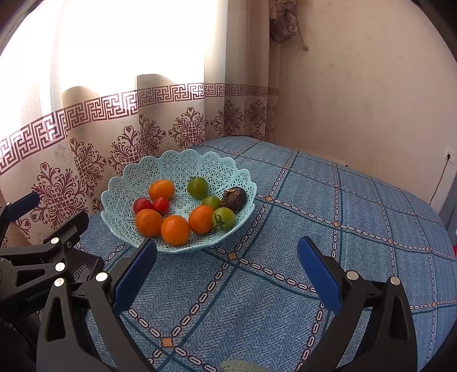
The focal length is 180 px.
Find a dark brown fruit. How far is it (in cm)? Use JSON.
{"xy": [234, 198], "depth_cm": 22.8}
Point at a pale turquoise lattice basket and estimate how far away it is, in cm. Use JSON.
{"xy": [176, 167], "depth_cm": 31.7}
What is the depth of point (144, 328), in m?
0.120
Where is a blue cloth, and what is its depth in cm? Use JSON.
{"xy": [242, 298], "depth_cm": 15.8}
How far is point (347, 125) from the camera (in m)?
0.916
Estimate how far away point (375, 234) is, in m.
0.224
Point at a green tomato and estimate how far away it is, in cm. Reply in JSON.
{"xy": [224, 220], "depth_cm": 19.8}
